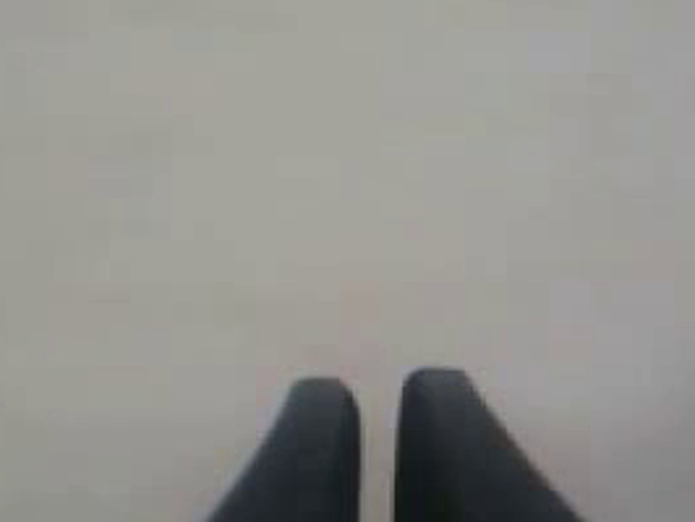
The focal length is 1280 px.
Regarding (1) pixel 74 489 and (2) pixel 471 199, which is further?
(2) pixel 471 199

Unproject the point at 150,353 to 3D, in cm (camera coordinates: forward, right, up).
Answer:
(39.2, -5.9, -2.8)

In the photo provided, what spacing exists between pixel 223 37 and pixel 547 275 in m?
0.212

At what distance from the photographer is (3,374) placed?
1.276 ft

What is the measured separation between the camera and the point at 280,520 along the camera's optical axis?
0.089 meters

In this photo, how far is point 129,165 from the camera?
1.562 feet

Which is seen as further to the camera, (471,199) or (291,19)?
(291,19)

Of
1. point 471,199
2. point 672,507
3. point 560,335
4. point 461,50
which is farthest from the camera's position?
point 461,50

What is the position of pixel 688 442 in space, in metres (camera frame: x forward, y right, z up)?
(0.348, 0.092, -0.049)

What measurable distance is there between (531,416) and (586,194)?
0.363ft

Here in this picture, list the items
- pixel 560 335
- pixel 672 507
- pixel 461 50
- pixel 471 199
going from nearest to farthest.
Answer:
pixel 672 507 < pixel 560 335 < pixel 471 199 < pixel 461 50

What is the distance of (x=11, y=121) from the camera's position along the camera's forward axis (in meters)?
0.508

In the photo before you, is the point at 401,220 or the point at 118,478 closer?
the point at 118,478

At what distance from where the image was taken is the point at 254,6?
1.895 ft

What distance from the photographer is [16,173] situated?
1.562ft

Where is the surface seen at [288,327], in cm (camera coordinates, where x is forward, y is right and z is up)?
(39.6, -1.8, -2.0)

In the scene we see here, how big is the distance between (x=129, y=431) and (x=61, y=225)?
0.109 m

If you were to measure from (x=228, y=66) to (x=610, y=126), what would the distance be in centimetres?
16.2

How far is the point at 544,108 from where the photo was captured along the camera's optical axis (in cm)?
49.0

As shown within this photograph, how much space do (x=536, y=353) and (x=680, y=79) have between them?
17.4 cm

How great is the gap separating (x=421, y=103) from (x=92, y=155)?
0.128 m

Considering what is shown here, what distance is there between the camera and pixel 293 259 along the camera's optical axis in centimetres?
42.4

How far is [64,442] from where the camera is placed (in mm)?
365
